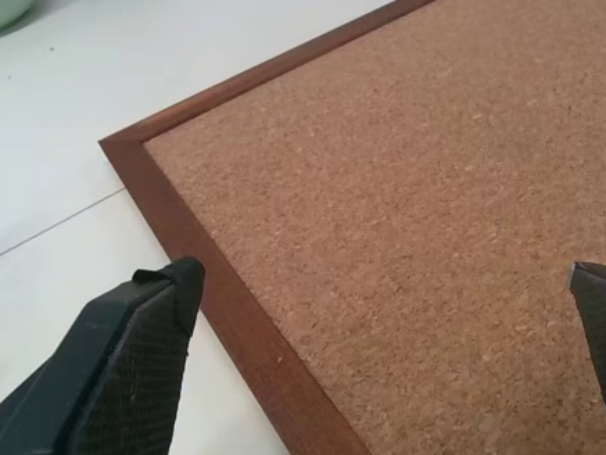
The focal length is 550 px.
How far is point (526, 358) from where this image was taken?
0.500 feet

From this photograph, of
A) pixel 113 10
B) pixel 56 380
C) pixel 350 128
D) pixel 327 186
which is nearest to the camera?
pixel 56 380

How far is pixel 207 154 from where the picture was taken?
0.267 m

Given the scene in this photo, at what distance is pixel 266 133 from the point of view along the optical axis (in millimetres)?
268

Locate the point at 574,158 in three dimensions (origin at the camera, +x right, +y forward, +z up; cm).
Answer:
(10.6, 20.5, 2.7)

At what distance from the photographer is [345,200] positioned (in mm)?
219

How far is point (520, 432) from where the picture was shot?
0.452 ft

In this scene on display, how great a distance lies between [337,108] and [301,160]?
4.0 centimetres

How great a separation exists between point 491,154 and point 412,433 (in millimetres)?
123

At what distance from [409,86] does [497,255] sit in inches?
4.66

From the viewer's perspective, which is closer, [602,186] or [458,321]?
[458,321]

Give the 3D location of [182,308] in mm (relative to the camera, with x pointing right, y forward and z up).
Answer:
(-21, 97, -14)

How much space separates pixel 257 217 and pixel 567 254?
0.118 metres

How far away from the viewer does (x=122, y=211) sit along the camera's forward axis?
0.255 meters

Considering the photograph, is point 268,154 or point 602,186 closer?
point 602,186

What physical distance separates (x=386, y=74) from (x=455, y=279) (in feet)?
0.465

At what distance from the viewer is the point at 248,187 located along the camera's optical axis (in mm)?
240

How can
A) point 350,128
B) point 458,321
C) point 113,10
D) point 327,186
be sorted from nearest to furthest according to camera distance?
point 458,321 < point 327,186 < point 350,128 < point 113,10

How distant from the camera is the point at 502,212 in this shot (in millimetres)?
194

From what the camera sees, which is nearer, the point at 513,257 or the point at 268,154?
the point at 513,257

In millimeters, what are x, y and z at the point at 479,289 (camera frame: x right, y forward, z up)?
(57, 173, -20)

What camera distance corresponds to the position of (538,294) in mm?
166

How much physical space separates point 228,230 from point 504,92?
0.463 ft
